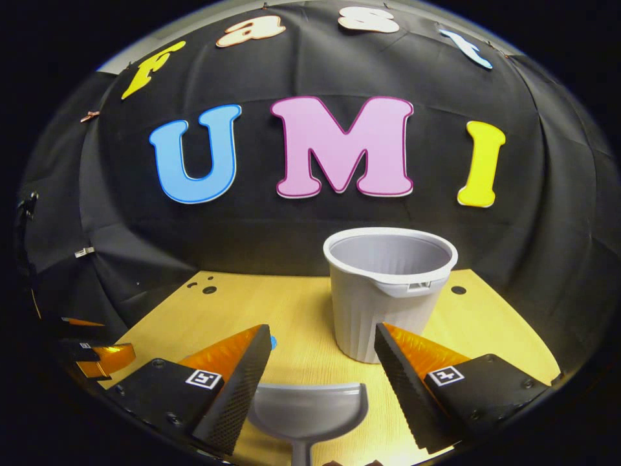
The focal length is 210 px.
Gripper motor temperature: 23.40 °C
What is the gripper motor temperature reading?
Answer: The gripper motor temperature is 23.40 °C.
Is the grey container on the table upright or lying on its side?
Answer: It is standing upright.
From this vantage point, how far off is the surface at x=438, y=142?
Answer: 427 mm or so.
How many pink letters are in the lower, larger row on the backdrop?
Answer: There is one pink letter in that row.
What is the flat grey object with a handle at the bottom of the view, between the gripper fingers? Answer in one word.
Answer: Dustpan
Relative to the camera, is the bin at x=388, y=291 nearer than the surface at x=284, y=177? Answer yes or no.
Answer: Yes.
